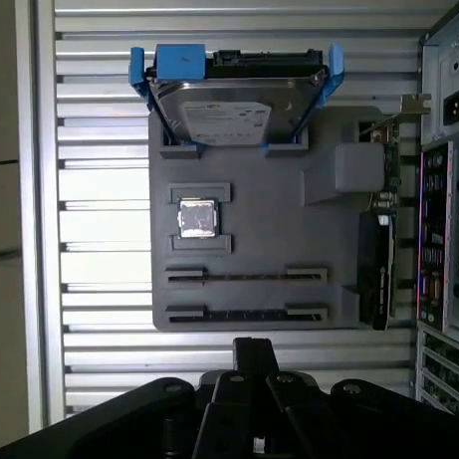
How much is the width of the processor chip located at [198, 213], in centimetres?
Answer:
3.4 cm
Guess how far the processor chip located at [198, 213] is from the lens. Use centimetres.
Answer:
35.3 cm
